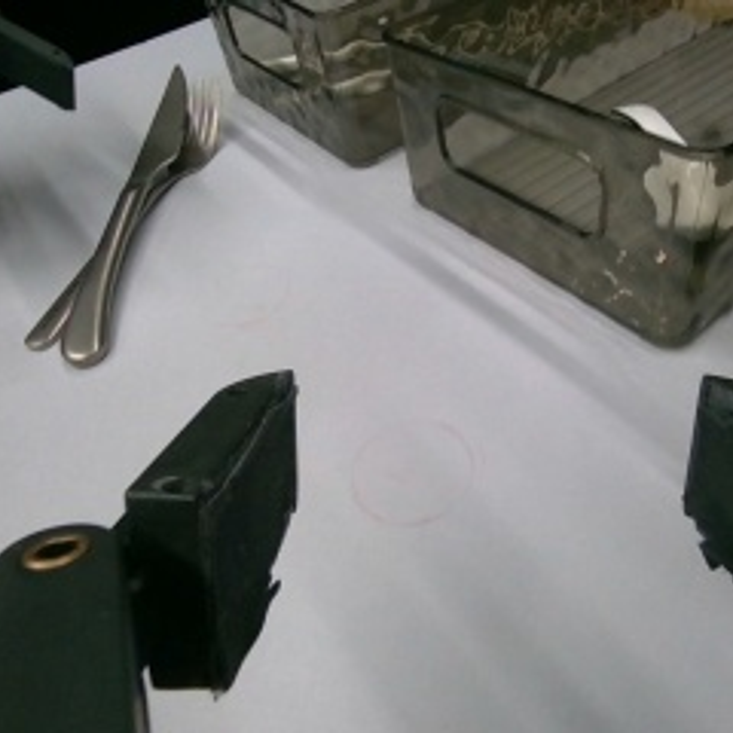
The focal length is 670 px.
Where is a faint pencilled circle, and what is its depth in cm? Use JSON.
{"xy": [416, 465], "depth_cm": 21.3}
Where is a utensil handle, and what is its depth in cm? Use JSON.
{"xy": [87, 325], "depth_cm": 27.6}
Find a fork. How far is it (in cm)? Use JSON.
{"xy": [200, 142], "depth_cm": 37.6}
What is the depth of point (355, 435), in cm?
22.5
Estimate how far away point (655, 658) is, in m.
0.16
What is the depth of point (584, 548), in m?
0.19
